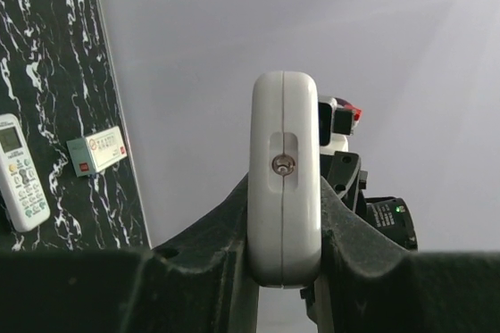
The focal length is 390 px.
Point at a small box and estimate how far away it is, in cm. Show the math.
Pixel: (97, 150)
Edges: (93, 135), (103, 169)
Apparent span = sqrt((103 - 93)^2 + (169 - 135)^2) = 35 px
Physical span: about 5.4 cm
Distance = focal length * physical span / apparent span = 390 * 5.4 / 35 = 60.2 cm
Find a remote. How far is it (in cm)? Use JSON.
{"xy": [0, 132], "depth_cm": 41.8}
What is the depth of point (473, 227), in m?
0.807
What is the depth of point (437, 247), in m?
0.814
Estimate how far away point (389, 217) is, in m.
0.372
